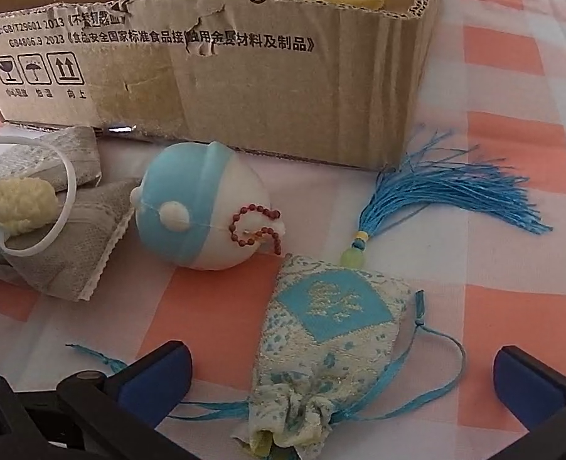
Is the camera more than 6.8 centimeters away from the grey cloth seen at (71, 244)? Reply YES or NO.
YES.

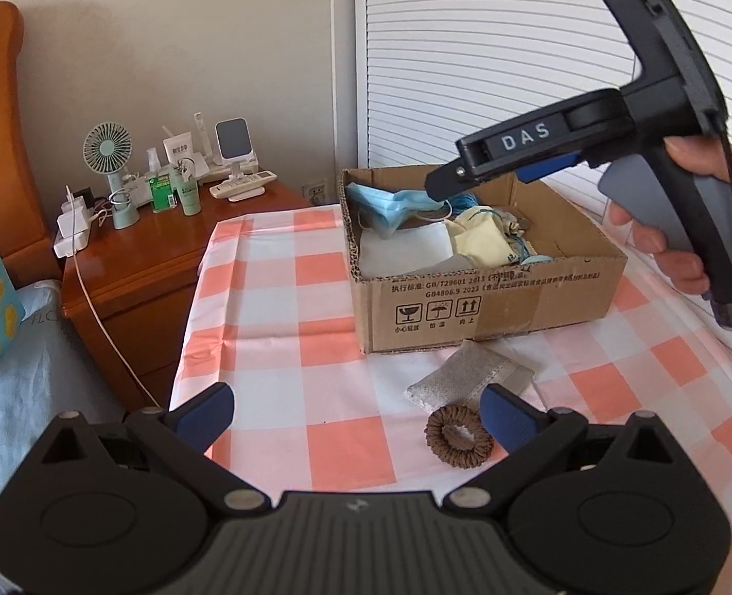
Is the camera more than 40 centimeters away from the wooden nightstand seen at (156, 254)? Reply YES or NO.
YES.

